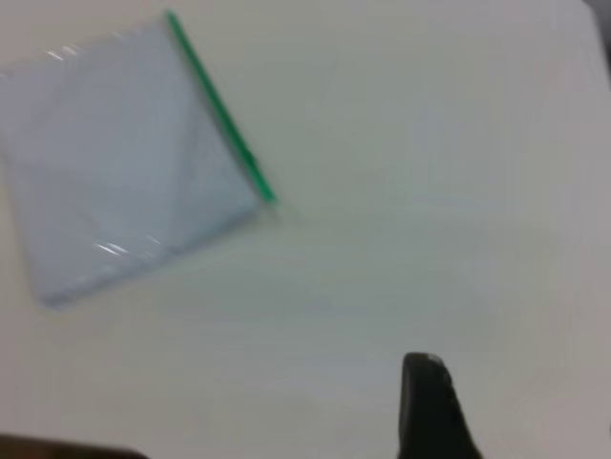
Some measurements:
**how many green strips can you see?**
There is one green strip.

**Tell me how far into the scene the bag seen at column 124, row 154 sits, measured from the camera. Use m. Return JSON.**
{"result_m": 0.592}

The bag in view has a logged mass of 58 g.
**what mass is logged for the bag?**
The bag's logged mass is 58 g.

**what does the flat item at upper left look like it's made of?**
Clear, shiny plastic

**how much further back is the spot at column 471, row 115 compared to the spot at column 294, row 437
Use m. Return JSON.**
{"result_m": 0.149}

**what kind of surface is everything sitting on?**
It's a plain, pale whitish surface, likely a tabletop.

